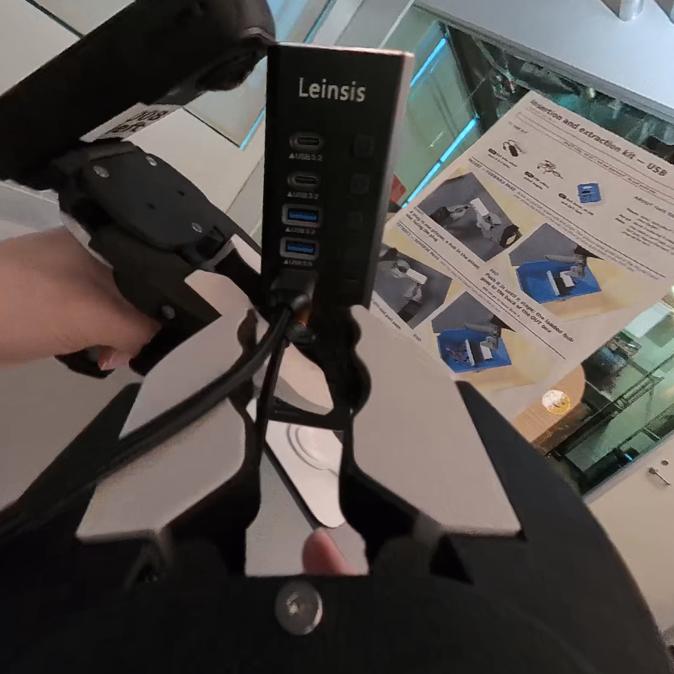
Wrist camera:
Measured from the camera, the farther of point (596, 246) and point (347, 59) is point (596, 246).
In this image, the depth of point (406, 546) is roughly 6.1 centimetres.
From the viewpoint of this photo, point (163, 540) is 6.1 centimetres away.
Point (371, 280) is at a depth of 17.0 centimetres.
